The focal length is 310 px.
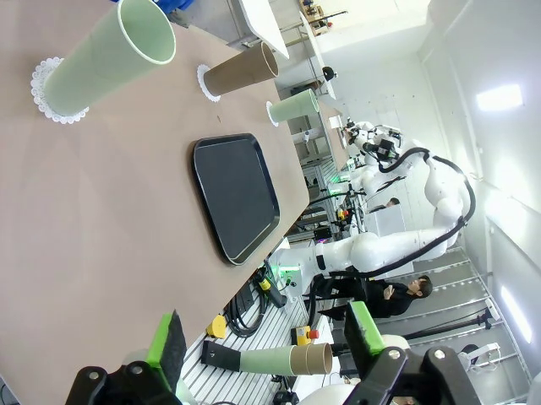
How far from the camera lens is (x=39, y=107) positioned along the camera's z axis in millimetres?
274

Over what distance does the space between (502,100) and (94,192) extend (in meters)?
3.485

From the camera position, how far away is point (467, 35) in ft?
8.509

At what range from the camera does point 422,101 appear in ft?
14.674

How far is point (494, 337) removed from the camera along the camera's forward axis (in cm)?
268.9

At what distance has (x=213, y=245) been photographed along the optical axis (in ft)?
1.827

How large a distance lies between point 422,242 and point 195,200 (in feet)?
2.706

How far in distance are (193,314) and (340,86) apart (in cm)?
502.0

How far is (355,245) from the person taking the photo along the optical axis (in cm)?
103.4

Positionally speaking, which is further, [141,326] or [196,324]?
[196,324]

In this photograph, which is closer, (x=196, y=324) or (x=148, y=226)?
(x=148, y=226)

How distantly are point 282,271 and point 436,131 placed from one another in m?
4.731

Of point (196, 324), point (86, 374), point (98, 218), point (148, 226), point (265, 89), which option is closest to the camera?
point (86, 374)

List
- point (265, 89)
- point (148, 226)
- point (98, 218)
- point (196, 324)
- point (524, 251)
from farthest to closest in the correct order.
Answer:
point (524, 251)
point (265, 89)
point (196, 324)
point (148, 226)
point (98, 218)

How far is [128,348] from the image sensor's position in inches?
12.89

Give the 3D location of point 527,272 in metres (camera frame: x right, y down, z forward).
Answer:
(2.965, 0.764, 2.554)

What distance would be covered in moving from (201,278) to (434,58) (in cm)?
493.2

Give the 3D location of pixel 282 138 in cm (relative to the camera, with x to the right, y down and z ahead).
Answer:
(5.0, -24.6, 109.1)

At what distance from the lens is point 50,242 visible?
269mm

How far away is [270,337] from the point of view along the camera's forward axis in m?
0.981

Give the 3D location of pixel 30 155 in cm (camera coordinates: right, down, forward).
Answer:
(-26.1, -5.6, 26.1)

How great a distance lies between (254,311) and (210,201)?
0.489 meters

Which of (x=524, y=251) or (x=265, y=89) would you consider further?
(x=524, y=251)
